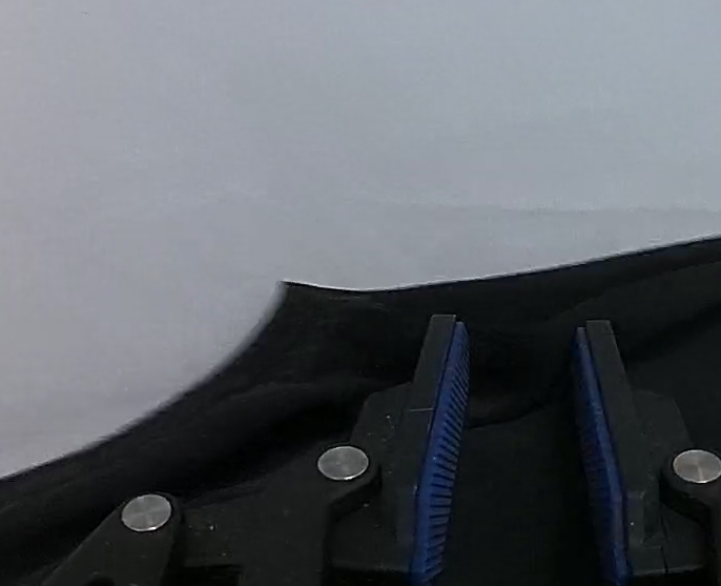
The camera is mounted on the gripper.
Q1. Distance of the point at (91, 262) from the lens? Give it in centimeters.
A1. Around 11.5cm

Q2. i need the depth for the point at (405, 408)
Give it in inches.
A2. Around 3.7in

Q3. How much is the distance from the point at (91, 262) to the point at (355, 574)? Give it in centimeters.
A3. Around 7.4cm

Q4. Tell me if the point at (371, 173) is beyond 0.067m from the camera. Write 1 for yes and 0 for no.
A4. 1

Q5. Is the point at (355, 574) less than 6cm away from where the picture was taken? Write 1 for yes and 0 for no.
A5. 0

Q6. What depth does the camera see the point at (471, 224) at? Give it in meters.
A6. Around 0.135m

